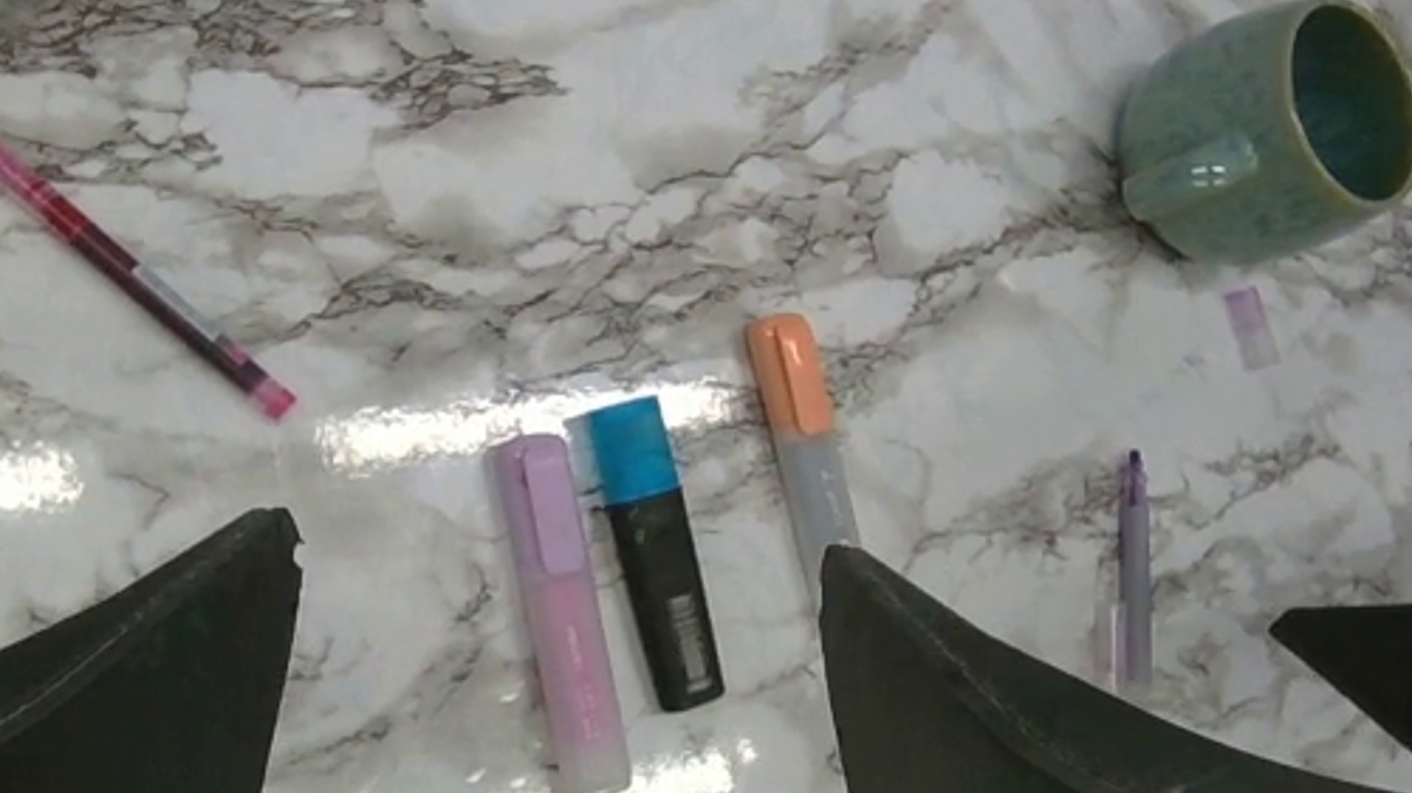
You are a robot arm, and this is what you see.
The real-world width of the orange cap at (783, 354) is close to 2.4 centimetres.
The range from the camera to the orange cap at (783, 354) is 39.5 centimetres.
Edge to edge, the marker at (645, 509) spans 2.5 centimetres.
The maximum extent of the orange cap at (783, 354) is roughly 4.3 centimetres.
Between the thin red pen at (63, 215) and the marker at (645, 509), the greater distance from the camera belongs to the marker.
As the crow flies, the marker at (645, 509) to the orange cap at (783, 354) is 7.9 centimetres.
